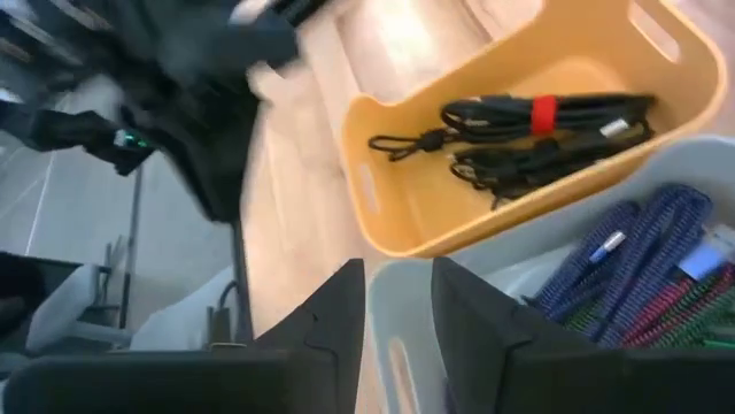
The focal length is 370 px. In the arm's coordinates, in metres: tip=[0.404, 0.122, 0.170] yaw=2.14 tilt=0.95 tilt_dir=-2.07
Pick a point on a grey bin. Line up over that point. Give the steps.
Grey bin: pixel (517, 258)
Where the gripper would land: (531, 332)
Error right in the image ≈ 0.002 m
Error up in the image ≈ 0.047 m
Image right, in the arm's axes = (cos(yaw), sin(yaw)) = (cos(2.14), sin(2.14)) = (-0.539, 0.842)
Image up, in the arm's axes = (-sin(yaw), cos(yaw)) = (-0.842, -0.539)
Move = error right · image right + error up · image up = 0.002 · (-0.539, 0.842) + 0.047 · (-0.842, -0.539) = (-0.041, -0.024) m
Target = tip + move = (0.404, 0.122) + (-0.041, -0.024) = (0.363, 0.098) m
Distance to move = √((-0.041)² + (-0.024)²) = 0.048 m
Already lined up (within 0.02 m)? 0.048 ≥ 0.02, so no
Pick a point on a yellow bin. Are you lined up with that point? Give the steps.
Yellow bin: pixel (580, 51)
Where the gripper would land: (531, 332)
Error right in the image ≈ 0.072 m
Error up in the image ≈ 0.195 m
Image right, in the arm's axes = (cos(yaw), sin(yaw)) = (cos(2.14), sin(2.14)) = (-0.539, 0.842)
Image up, in the arm's axes = (-sin(yaw), cos(yaw)) = (-0.842, -0.539)
Move = error right · image right + error up · image up = 0.072 · (-0.539, 0.842) + 0.195 · (-0.842, -0.539) = (-0.203, -0.044) m
Target = tip + move = (0.404, 0.122) + (-0.203, -0.044) = (0.201, 0.078) m
Distance to move = √((-0.203)² + (-0.044)²) = 0.208 m
Lined up (within 0.02 m)? 0.208 ≥ 0.02, so no
